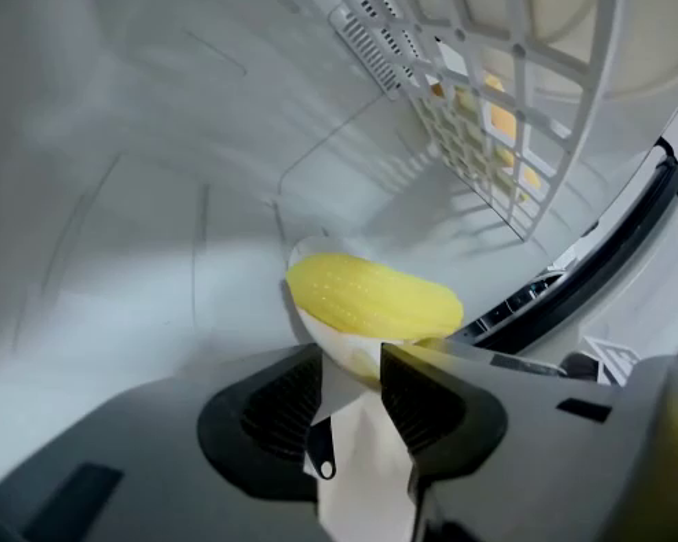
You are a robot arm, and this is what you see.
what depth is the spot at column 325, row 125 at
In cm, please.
Roughly 15.9 centimetres.
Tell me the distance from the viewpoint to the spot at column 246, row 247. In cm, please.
The spot at column 246, row 247 sits about 12.4 centimetres away.
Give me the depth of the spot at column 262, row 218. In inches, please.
About 5.9 inches from the camera.
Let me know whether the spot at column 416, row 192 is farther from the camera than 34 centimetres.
No.
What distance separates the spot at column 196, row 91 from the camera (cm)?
9.5 centimetres or so.
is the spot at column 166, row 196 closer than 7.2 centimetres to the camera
No.
